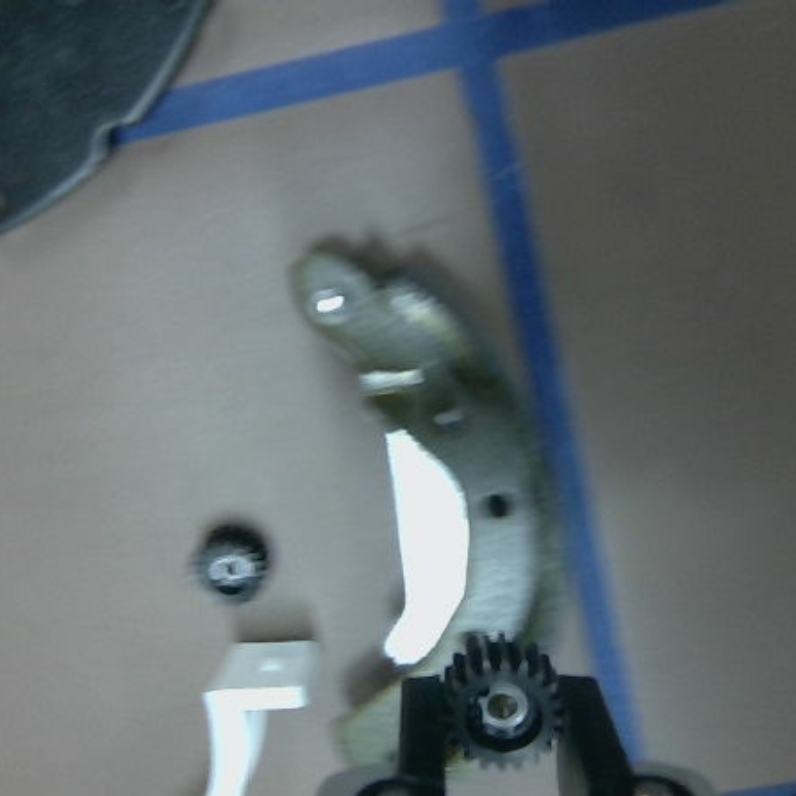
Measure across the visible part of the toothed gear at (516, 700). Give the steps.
Real size: about 2.0 cm
Opposite edges: (447, 700), (559, 700)
Size in pixels = 559 - 447 = 112 px
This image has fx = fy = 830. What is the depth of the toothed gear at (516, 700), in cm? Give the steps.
Depth = focal length * real size / size in pixels = 830 * 2.0 / 112 = 14.8 cm
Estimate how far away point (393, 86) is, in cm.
20.2
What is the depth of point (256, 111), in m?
0.205
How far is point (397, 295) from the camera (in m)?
0.195
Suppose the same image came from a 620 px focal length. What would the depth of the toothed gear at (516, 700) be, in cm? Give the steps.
Depth = focal length * real size / size in pixels = 620 * 2.0 / 112 = 11.1 cm
